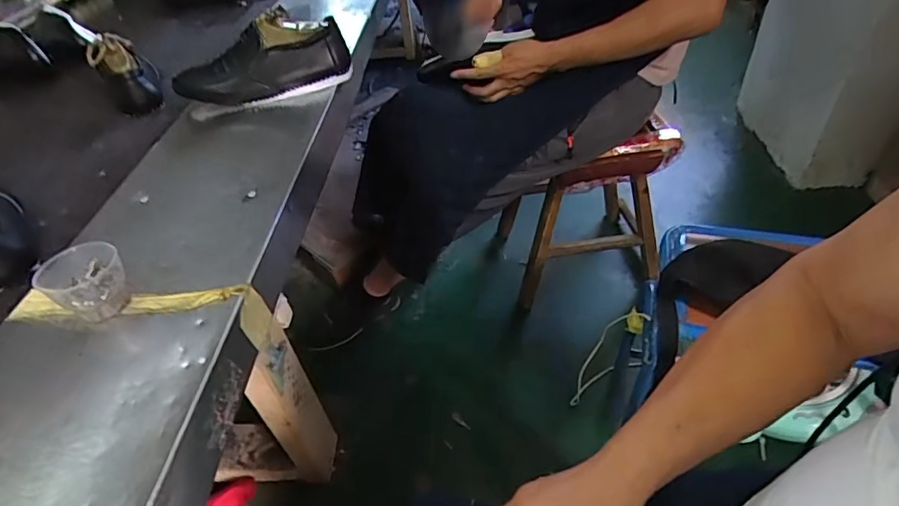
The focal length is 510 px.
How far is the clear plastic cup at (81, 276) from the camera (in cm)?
45.5
